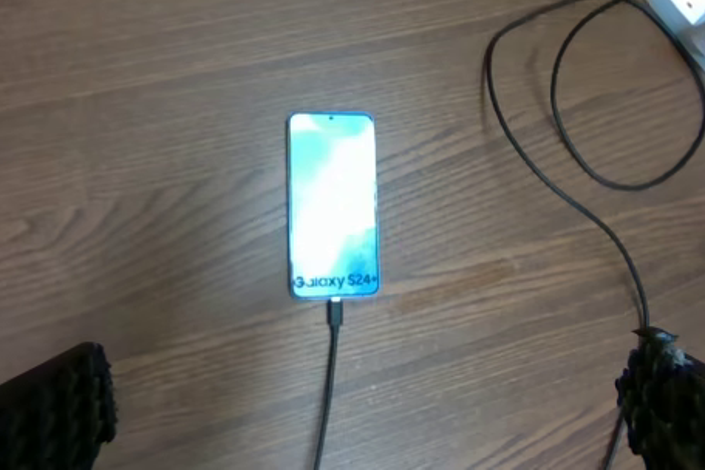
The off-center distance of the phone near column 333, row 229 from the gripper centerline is 0.018 m to the left.
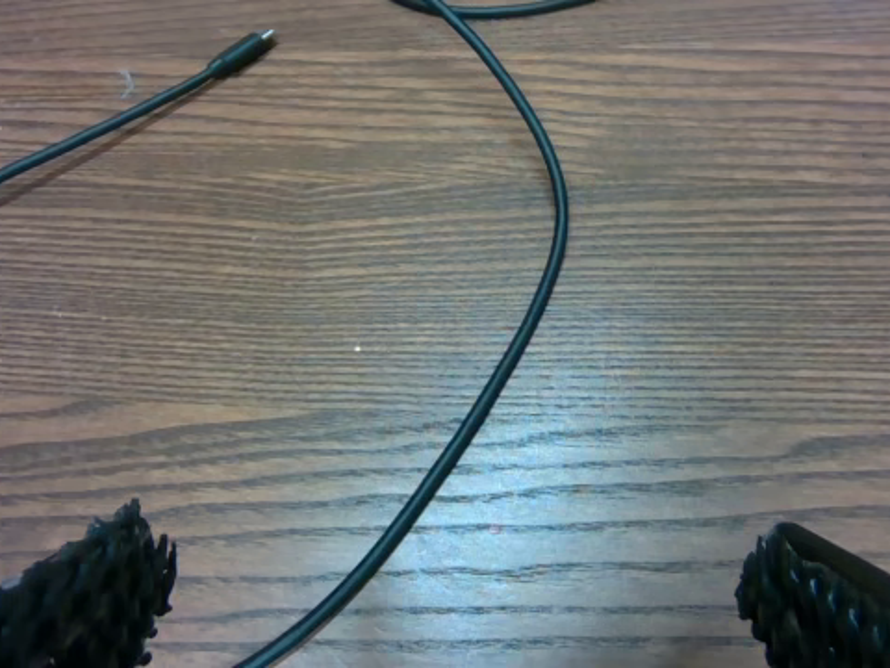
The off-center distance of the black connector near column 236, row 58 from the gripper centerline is 0.103 m to the left.
